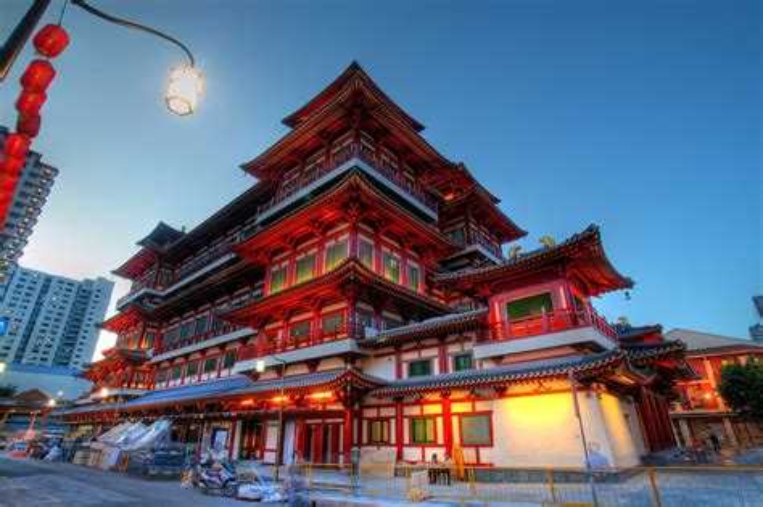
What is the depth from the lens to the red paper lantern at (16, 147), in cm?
428.9
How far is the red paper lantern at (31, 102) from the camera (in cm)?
434.4
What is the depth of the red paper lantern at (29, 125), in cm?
435.2
